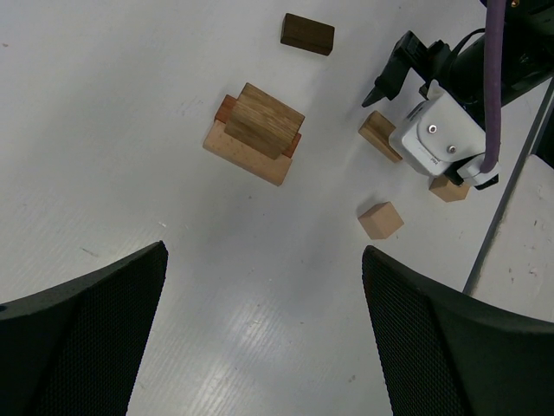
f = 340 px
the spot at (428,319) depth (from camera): 3.3 in.
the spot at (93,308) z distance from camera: 3.6 in.
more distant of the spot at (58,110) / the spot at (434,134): The spot at (58,110).
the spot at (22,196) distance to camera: 12.0 in.
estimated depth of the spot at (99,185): 12.7 in.
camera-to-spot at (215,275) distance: 13.4 in.
